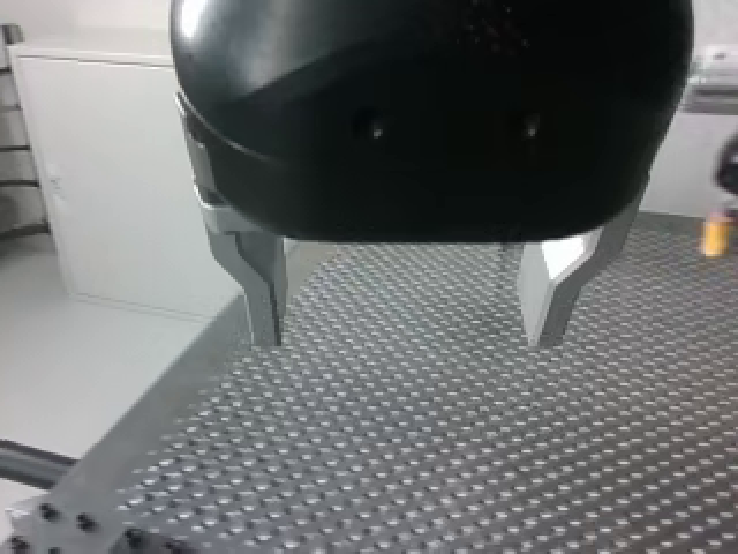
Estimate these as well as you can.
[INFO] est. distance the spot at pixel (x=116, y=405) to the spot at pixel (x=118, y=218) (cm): 50
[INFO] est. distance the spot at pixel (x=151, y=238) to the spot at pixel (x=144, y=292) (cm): 19
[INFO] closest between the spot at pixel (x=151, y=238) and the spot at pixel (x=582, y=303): spot at pixel (x=582, y=303)
